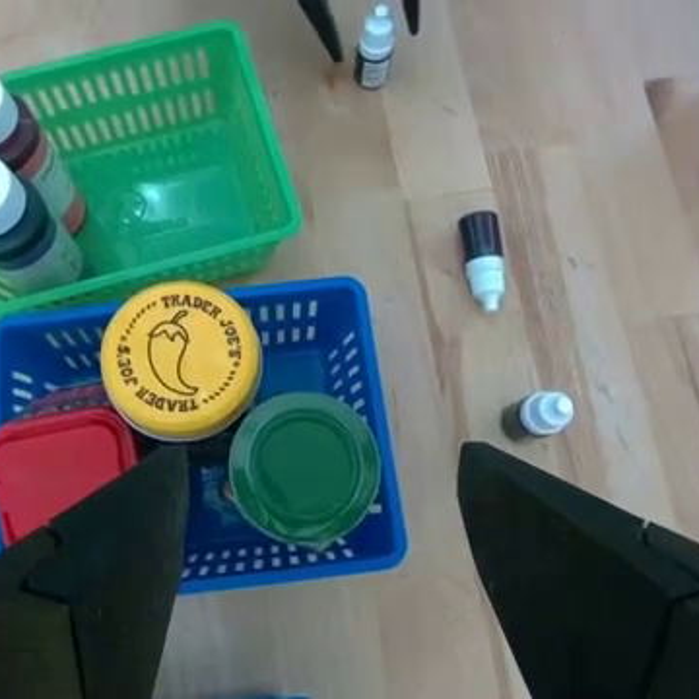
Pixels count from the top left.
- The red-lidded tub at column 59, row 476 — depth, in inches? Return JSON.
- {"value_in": 7.7}
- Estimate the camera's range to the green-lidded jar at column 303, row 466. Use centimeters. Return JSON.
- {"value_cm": 18.2}
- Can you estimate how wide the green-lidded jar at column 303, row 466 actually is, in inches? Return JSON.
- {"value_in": 1.7}
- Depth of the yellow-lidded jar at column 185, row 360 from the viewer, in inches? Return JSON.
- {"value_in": 7.5}
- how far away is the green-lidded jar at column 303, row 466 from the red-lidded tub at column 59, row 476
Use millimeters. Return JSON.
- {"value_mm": 77}
